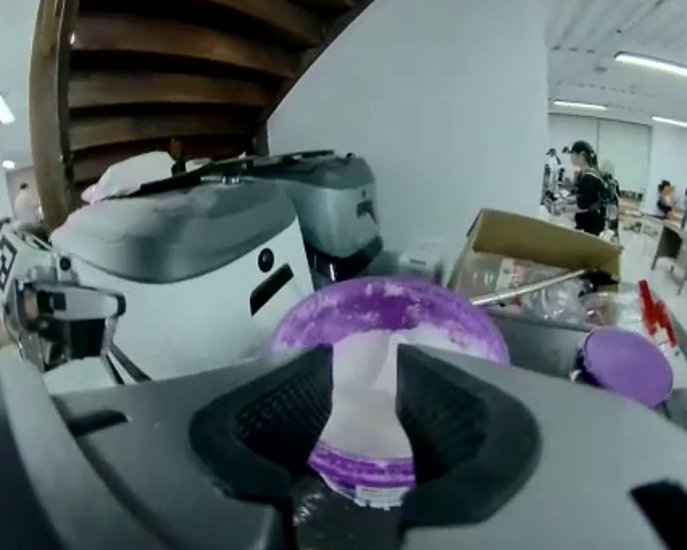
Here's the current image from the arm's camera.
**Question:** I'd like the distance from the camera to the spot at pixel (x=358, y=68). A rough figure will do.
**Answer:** 100 centimeters

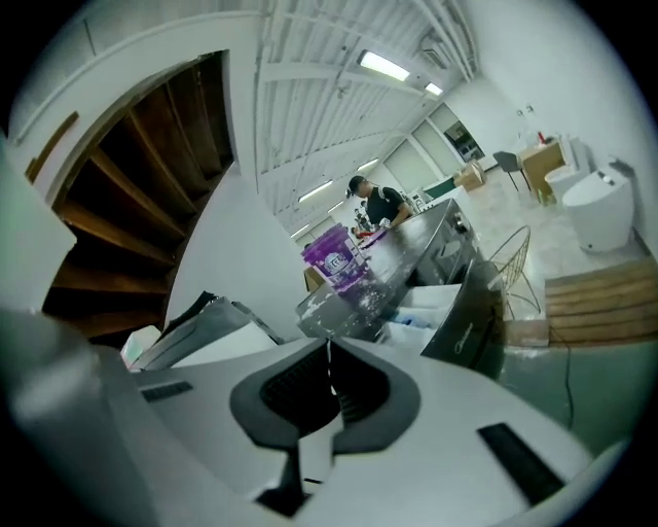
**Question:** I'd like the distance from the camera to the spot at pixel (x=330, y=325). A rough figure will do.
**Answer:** 31 centimeters

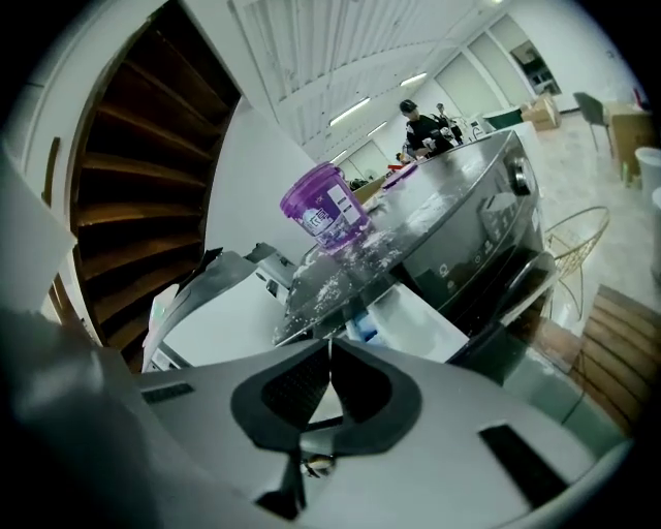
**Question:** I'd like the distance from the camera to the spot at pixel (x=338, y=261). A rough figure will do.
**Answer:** 29 centimeters

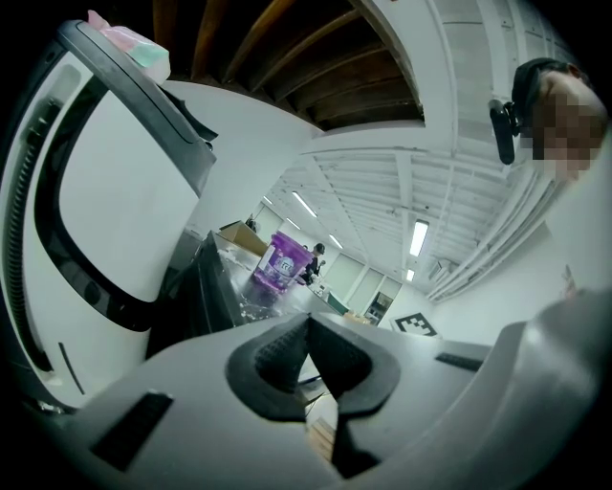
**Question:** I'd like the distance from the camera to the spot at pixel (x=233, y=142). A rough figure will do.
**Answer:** 111 centimeters

